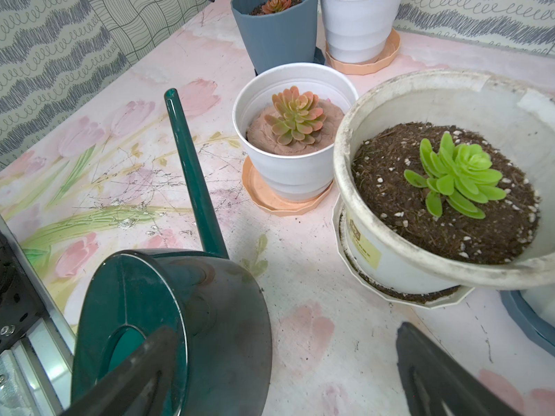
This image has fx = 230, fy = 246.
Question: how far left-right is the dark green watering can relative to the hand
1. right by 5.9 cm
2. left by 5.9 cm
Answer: 2

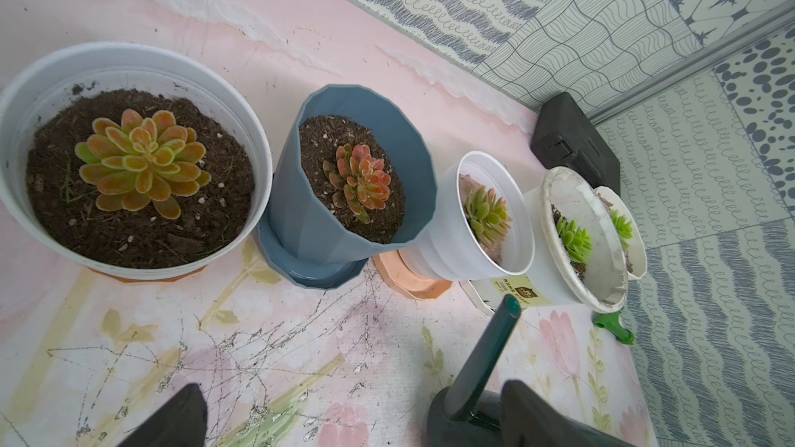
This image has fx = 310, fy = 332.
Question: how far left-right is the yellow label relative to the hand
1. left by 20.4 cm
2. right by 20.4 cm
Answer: 2

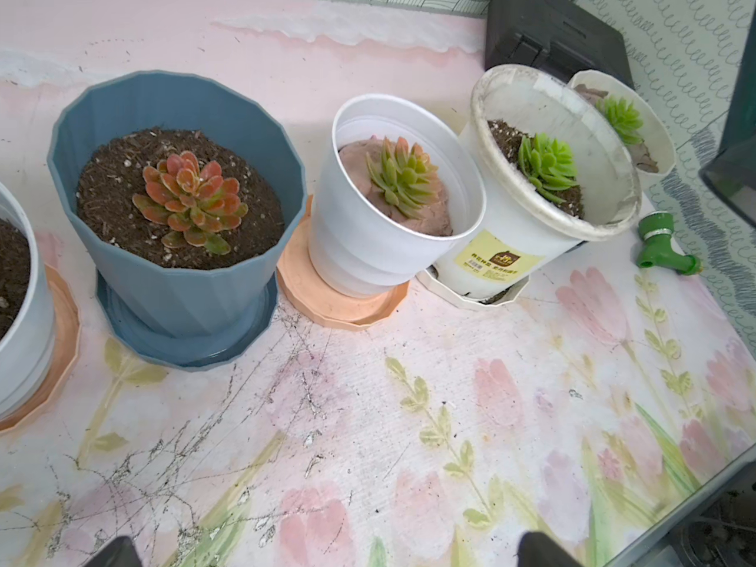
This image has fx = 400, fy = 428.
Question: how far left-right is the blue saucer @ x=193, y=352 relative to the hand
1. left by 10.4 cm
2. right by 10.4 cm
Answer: 1

